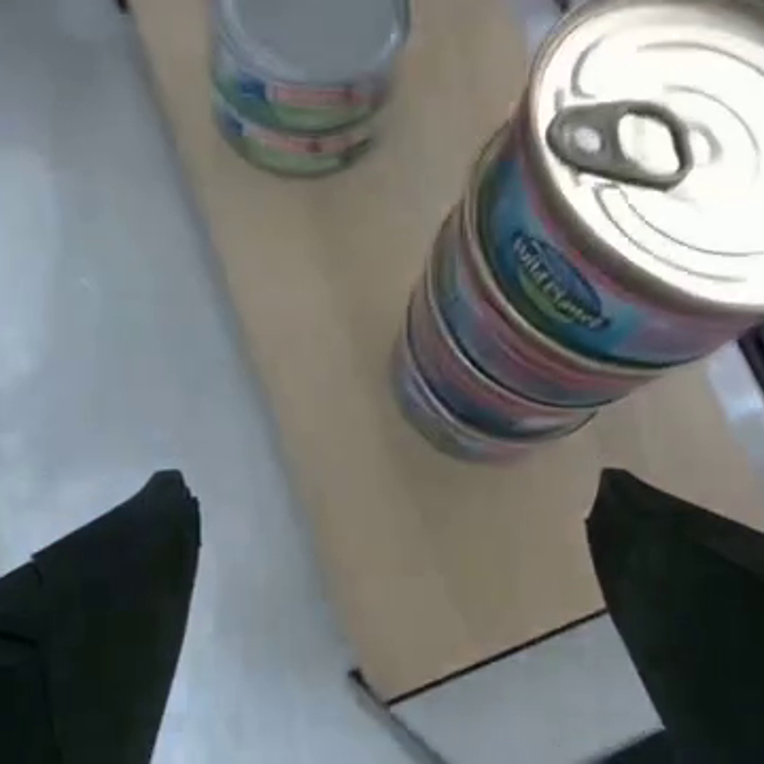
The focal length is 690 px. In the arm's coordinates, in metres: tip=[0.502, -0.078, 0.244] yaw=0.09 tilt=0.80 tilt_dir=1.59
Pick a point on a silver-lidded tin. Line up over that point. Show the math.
Silver-lidded tin: at (306, 66)
Going straight down, the gripper lands at: (320, 642)
Error right in the picture: about -0.013 m
Error up in the picture: about 0.197 m
Picture right, in the arm's axes = (cos(yaw), sin(yaw)) = (cos(0.09), sin(0.09)) = (0.996, 0.090)
Picture up, in the arm's axes = (-sin(yaw), cos(yaw)) = (-0.090, 0.996)
Move = error right * picture right + error up * picture up = -0.013 * (0.996, 0.090) + 0.197 * (-0.090, 0.996) = (-0.031, 0.195) m
New position = tip + move = (0.502, -0.078) + (-0.031, 0.195) = (0.471, 0.117) m
Length of the move = sqrt((-0.031)^2 + 0.195^2) = 0.197 m
Already lined up (within 0.02 m)? 0.197 >= 0.02, so no
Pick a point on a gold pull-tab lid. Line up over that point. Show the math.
Gold pull-tab lid: at (684, 158)
Going straight down, the gripper lands at: (320, 642)
Error right in the picture: about 0.067 m
Error up in the picture: about 0.078 m
Picture right, in the arm's axes = (cos(yaw), sin(yaw)) = (cos(0.09), sin(0.09)) = (0.996, 0.090)
Picture up, in the arm's axes = (-sin(yaw), cos(yaw)) = (-0.090, 0.996)
Move = error right * picture right + error up * picture up = 0.067 * (0.996, 0.090) + 0.078 * (-0.090, 0.996) = (0.060, 0.084) m
New position = tip + move = (0.502, -0.078) + (0.060, 0.084) = (0.562, 0.006) m
Length of the move = sqrt(0.060^2 + 0.084^2) = 0.103 m
Already lined up (within 0.02 m)? 0.103 >= 0.02, so no
